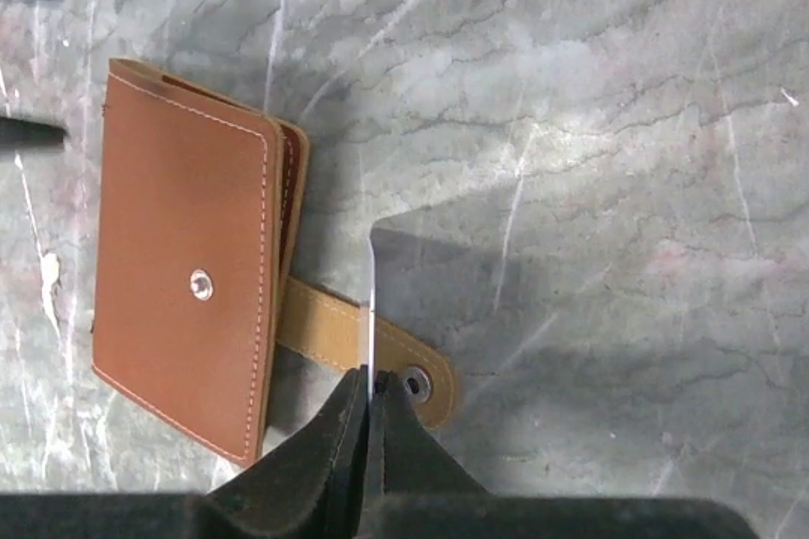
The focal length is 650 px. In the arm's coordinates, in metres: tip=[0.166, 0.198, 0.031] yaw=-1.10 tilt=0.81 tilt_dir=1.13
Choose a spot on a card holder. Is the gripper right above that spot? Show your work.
Card holder: pixel (203, 301)
Spot straight below the gripper: (422, 356)
Offset right in the image ≈ -0.064 m
Offset up in the image ≈ 0.008 m
Image right, in the arm's axes = (cos(yaw), sin(yaw)) = (cos(-1.10), sin(-1.10)) = (0.454, -0.891)
Image up, in the arm's axes = (-sin(yaw), cos(yaw)) = (0.891, 0.454)
Move = offset right × image right + offset up × image up = -0.064 × (0.454, -0.891) + 0.008 × (0.891, 0.454) = (-0.022, 0.061) m
Target = tip + move = (0.166, 0.198) + (-0.022, 0.061) = (0.144, 0.259) m
Length of the move = √((-0.022)² + 0.061²) = 0.065 m
Lined up (within 0.02 m)? 0.065 ≥ 0.02, so no
